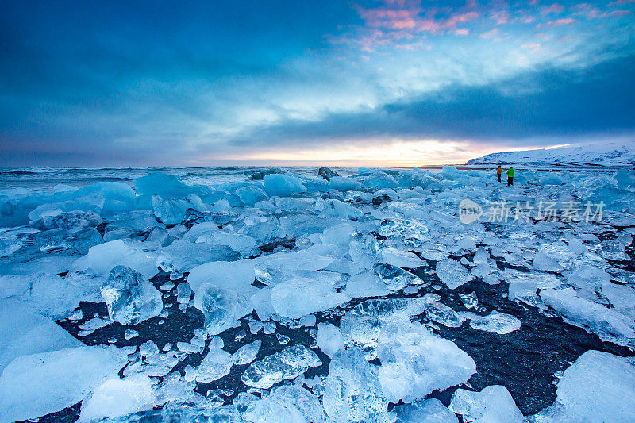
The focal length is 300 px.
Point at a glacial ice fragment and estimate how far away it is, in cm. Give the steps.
Position in the image: (280, 367)
Endpoints: (242, 380), (315, 354)
Size in pixels = √((315 - 242)² + (380 - 354)²) = 77 px
Actual size ≈ 49.0 cm
Distance from the camera = focal length × actual size / size in pixels = 300 × 49.0 / 77 = 190.9 cm
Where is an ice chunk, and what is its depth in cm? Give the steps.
Position in the image: (419, 362)
Endpoints: (377, 355), (475, 371)
Size in pixels = √((475 - 377)² + (371 - 355)²) = 99 px
Actual size ≈ 62.0 cm
Distance from the camera = focal length × actual size / size in pixels = 300 × 62.0 / 99 = 187.9 cm
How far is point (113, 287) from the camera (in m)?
2.456
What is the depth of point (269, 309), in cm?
245.4
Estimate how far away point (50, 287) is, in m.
2.632
